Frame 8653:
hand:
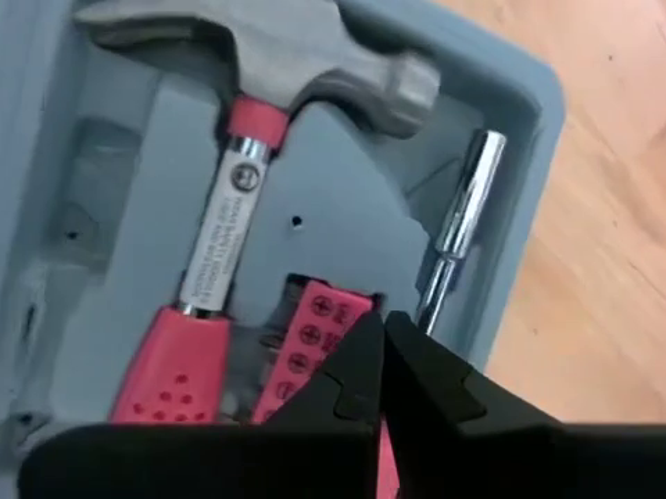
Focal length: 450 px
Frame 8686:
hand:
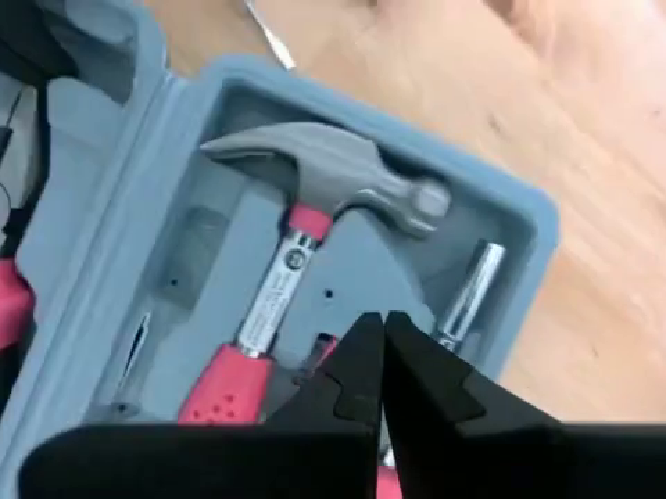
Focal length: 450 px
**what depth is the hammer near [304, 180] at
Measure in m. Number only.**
0.129

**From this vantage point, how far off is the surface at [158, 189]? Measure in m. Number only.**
0.126

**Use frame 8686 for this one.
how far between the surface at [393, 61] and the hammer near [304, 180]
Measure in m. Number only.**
0.059

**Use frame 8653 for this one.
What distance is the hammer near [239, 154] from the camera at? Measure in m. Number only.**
0.096

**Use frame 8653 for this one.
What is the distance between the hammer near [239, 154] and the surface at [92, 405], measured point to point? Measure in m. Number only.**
0.065

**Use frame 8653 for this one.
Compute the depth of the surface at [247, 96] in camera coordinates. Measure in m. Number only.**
0.093

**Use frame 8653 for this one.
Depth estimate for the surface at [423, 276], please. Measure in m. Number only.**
0.116

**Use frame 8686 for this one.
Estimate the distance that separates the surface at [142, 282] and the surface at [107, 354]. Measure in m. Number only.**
0.023

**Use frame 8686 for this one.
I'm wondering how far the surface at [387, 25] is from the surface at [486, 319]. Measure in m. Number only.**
0.103

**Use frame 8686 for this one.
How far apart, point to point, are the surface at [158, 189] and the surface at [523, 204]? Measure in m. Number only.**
0.104

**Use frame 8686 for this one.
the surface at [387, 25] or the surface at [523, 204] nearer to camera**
surface at [523, 204]

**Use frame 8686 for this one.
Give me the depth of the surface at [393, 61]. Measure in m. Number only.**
0.154

